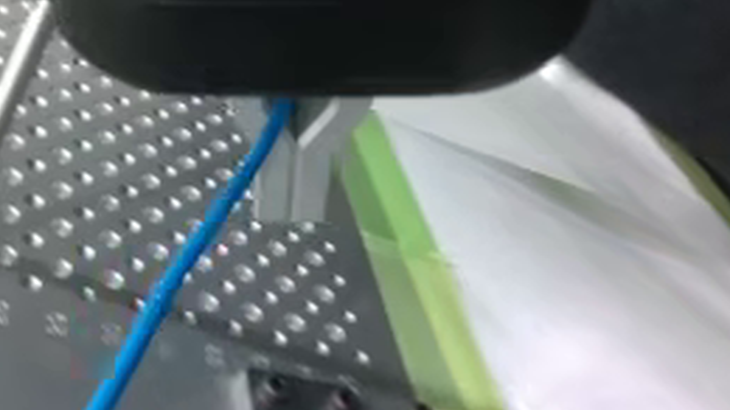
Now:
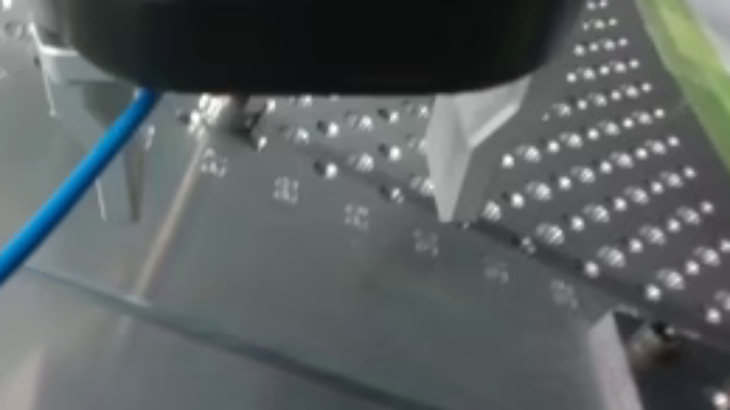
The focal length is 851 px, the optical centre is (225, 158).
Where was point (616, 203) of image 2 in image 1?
[260, 261]
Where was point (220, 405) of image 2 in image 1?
out of view
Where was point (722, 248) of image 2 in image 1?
[336, 284]
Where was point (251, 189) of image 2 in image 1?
out of view
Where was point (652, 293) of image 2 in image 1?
[280, 338]
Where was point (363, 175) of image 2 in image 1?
[62, 280]
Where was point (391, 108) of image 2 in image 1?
[85, 205]
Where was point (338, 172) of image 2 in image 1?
[42, 283]
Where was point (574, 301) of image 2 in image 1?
[220, 360]
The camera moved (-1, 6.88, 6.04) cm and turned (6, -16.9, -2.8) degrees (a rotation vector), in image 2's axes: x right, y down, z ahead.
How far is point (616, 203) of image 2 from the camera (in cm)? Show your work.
In image 1: (260, 261)
Lens distortion: small
Without the rotation = (260, 261) rotated by (-6, 16.9, 2.8) degrees = (518, 371)
Disparity in y = 371 − 203 = 168 px
Pixels from centre = 371 − 158 = 213 px
Depth = (focal length × move down − pixels from centre × move ahead) / disparity = (851 × 6.88 − 213 × 6.04) / 168 = (5854.88 − 1286.52) / 168 = 4568.36 / 168 = 27.2 cm
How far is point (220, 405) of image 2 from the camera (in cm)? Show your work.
In image 1: out of view, so can't triangulate
Depth by eye ≈ 16.2 cm
